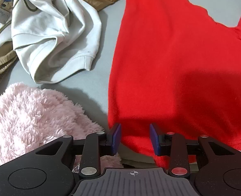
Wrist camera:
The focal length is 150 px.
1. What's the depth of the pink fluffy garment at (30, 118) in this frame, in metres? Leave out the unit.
0.121
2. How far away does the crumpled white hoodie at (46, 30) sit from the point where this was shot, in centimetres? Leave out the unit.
19.5
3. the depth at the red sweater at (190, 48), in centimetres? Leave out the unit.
21.4
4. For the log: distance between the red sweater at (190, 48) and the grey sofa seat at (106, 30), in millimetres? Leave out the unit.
152
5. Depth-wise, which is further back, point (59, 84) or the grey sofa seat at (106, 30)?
grey sofa seat at (106, 30)
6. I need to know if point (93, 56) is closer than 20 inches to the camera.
Yes.
